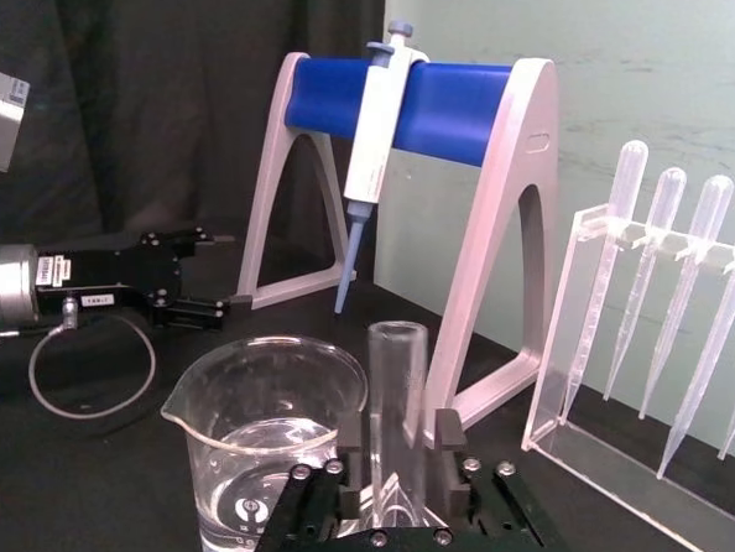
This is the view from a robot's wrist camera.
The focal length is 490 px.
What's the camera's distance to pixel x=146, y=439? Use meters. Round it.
The camera is 0.37 meters from pixel x=146, y=439.
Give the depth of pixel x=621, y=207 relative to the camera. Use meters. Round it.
0.30 meters from the camera.
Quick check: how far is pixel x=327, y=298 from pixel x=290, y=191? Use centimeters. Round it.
It's about 39 centimeters.
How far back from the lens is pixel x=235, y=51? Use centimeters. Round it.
77 centimeters.
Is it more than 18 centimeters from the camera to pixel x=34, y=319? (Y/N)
Y
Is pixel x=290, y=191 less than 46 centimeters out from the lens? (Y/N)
N
